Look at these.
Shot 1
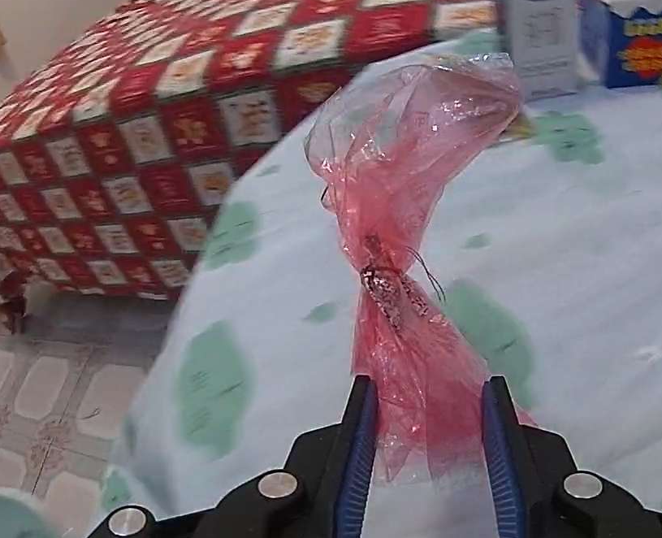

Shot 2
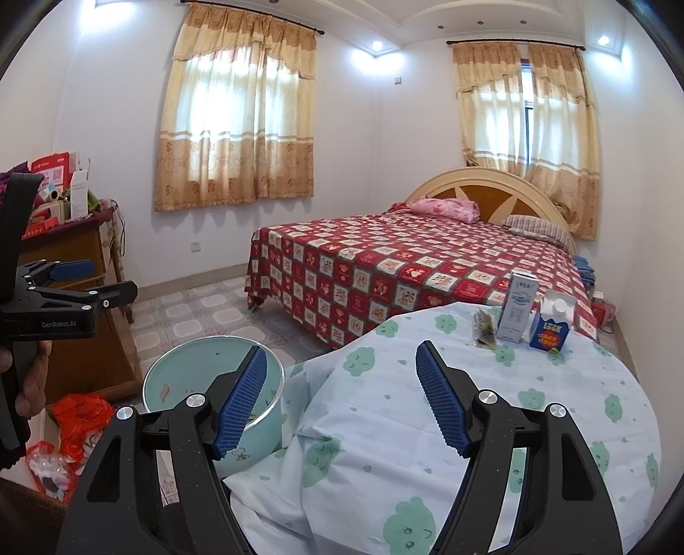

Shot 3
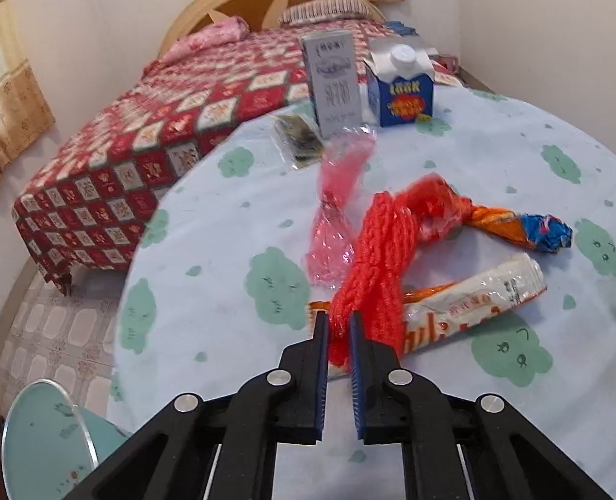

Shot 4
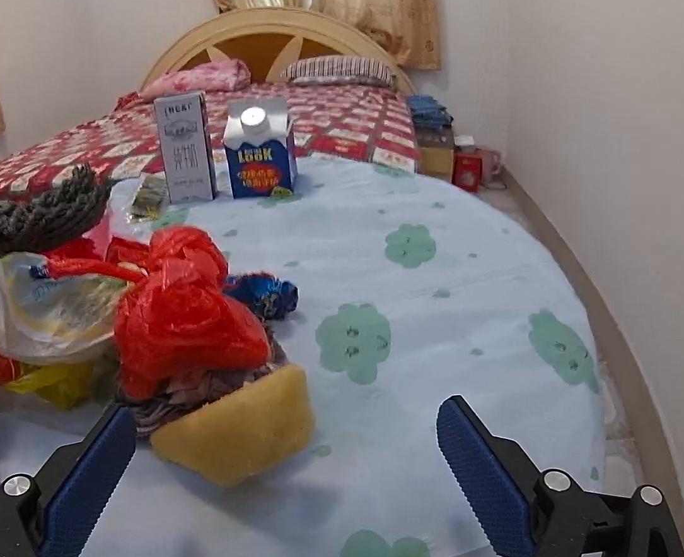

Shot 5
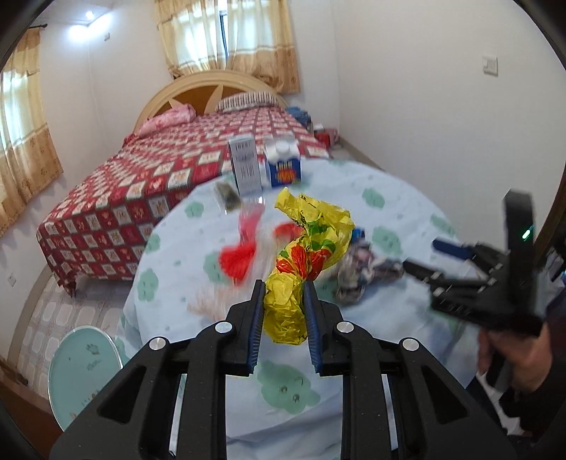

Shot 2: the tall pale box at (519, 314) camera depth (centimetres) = 40.8
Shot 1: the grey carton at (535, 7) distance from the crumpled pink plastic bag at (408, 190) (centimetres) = 25.1
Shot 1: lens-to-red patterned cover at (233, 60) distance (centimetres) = 61.3
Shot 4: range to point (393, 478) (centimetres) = 14.7
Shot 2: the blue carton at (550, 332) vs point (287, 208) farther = point (287, 208)
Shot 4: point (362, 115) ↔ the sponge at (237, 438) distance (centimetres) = 106.0
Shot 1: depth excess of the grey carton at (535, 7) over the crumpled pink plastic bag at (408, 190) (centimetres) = 15.9
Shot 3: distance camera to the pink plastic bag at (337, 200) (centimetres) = 21.6
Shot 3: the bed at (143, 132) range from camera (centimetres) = 60.8
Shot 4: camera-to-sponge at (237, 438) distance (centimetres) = 11.4
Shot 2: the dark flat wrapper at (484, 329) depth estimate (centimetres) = 43.8
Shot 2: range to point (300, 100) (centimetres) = 217.6
